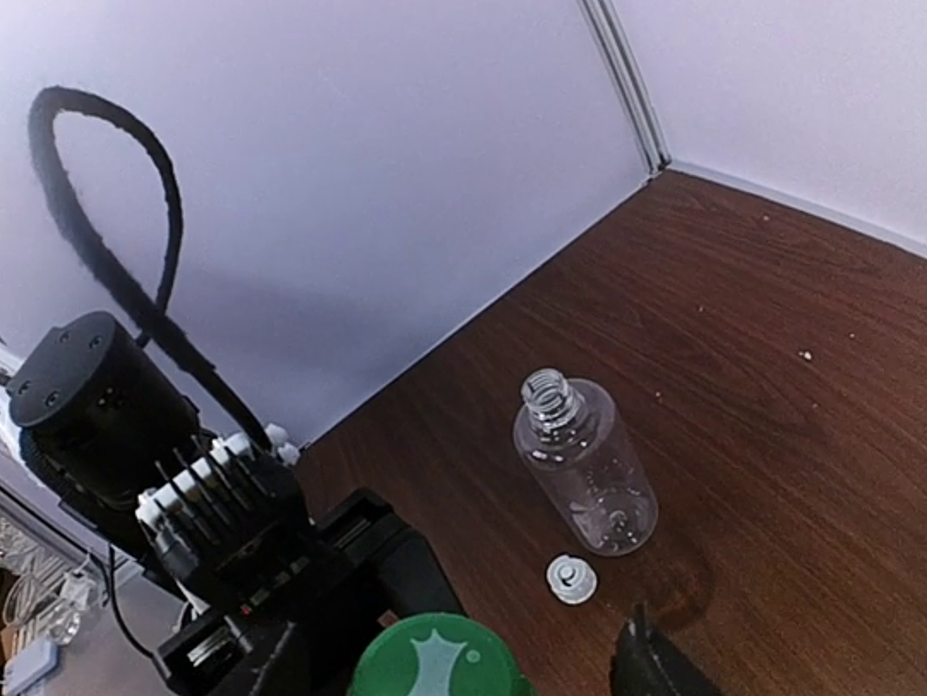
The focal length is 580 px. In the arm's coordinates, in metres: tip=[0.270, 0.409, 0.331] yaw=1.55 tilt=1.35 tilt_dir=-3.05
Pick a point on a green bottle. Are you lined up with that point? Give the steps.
Green bottle: pixel (437, 690)
Spot straight below the gripper: (461, 656)
Offset right in the picture ≈ -0.002 m
Offset up in the picture ≈ -0.008 m
Picture right, in the arm's axes = (cos(yaw), sin(yaw)) = (cos(1.55), sin(1.55)) = (0.021, 1.000)
Picture up, in the arm's axes = (-sin(yaw), cos(yaw)) = (-1.000, 0.021)
Move = offset right · picture right + offset up · picture up = -0.002 · (0.021, 1.000) + (-0.008) · (-1.000, 0.021) = (0.008, -0.002) m
Goal = tip + move = (0.270, 0.409) + (0.008, -0.002) = (0.278, 0.407) m
Length of the move = √(0.008² + (-0.002)²) = 0.008 m
Lined up (within 0.02 m)? 0.008 < 0.02, so yes
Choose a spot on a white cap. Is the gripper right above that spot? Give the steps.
White cap: pixel (571, 578)
Spot straight below the gripper: (461, 656)
Offset right in the picture ≈ -0.053 m, after correcting for the viewing angle (in raw pixels, the point is right of the landing spot)
Offset up in the picture ≈ 0.169 m
Picture right, in the arm's axes = (cos(yaw), sin(yaw)) = (cos(1.55), sin(1.55)) = (0.021, 1.000)
Picture up, in the arm's axes = (-sin(yaw), cos(yaw)) = (-1.000, 0.021)
Move = offset right · picture right + offset up · picture up = -0.053 · (0.021, 1.000) + 0.169 · (-1.000, 0.021) = (-0.170, -0.049) m
Goal = tip + move = (0.270, 0.409) + (-0.170, -0.049) = (0.100, 0.360) m
Length of the move = √((-0.170)² + (-0.049)²) = 0.177 m
Lined up (within 0.02 m)? 0.177 ≥ 0.02, so no
